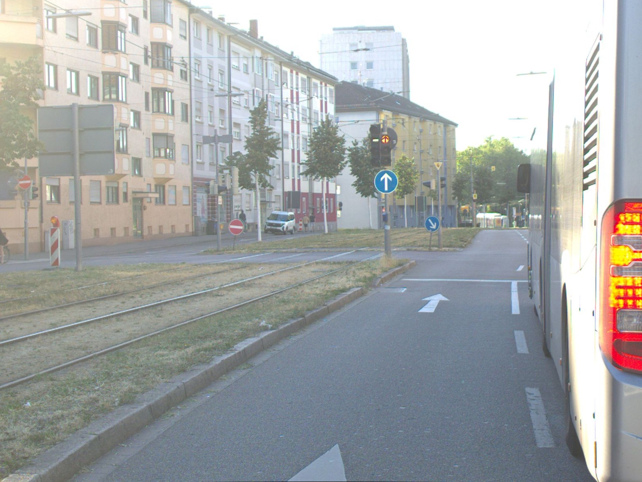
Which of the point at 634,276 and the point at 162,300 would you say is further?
the point at 162,300

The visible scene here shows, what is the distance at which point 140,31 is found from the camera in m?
79.6

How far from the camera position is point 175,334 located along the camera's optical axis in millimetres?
16622

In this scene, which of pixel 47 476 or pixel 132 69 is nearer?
pixel 47 476

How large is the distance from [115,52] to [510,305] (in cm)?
5435

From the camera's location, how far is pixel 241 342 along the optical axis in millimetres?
14540

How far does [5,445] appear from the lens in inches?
332

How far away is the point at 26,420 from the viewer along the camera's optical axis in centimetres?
952

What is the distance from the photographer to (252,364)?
44.3ft

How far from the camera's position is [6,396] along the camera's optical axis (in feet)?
36.8

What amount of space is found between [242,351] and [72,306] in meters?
10.2

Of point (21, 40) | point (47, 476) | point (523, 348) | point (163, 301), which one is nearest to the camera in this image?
point (47, 476)

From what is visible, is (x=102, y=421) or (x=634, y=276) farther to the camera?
(x=102, y=421)

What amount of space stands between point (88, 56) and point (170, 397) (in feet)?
203

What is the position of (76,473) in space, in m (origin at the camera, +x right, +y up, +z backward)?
(-1.39, -1.31, -7.81)

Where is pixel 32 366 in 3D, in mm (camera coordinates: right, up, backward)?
(-2908, -1255, -13847)

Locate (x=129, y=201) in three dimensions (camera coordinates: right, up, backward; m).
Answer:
(-10.78, 2.23, -77.40)

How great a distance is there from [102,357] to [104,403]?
4.15 meters

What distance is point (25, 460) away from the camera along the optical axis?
781cm

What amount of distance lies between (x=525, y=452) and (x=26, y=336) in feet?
31.6

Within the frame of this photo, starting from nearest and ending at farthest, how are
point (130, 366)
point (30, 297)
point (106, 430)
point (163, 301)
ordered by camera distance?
1. point (106, 430)
2. point (130, 366)
3. point (163, 301)
4. point (30, 297)

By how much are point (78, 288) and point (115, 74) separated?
47.5 m

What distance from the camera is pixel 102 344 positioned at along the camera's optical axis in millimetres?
16005
